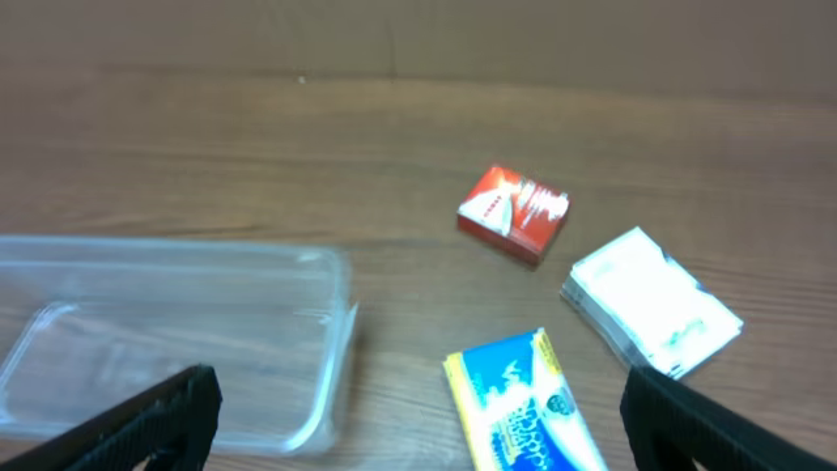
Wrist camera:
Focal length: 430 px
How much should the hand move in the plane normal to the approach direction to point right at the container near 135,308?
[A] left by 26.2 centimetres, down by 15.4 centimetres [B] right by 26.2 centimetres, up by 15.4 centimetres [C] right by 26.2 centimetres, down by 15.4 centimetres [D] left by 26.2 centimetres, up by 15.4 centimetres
[A] left by 26.2 centimetres, down by 15.4 centimetres
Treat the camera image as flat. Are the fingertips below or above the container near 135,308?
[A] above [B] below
[B] below
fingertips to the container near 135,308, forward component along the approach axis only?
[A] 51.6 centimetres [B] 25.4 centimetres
[B] 25.4 centimetres
